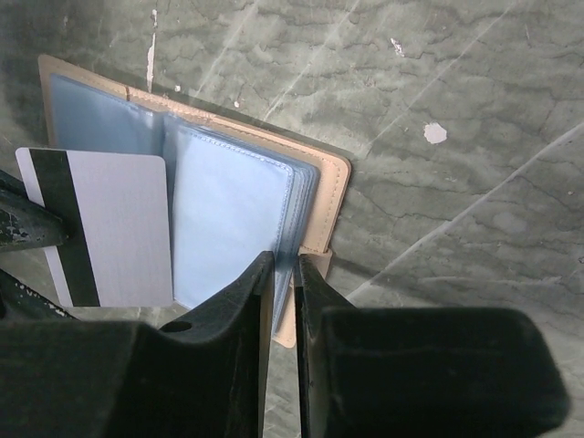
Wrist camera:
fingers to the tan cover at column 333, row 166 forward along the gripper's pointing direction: 1.9 centimetres.
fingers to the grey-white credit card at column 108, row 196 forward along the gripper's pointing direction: 2.0 centimetres.
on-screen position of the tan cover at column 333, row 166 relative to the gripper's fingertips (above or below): Above.
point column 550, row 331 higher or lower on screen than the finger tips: Lower.
